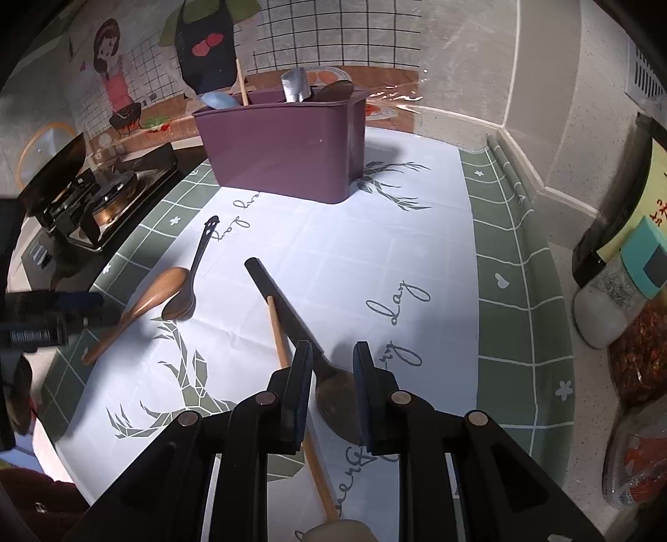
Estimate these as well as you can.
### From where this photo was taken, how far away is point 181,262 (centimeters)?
21.9 cm.

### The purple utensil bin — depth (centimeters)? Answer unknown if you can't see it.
21.2 cm.

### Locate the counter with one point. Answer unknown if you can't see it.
513,292

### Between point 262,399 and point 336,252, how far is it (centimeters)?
15.1 cm.

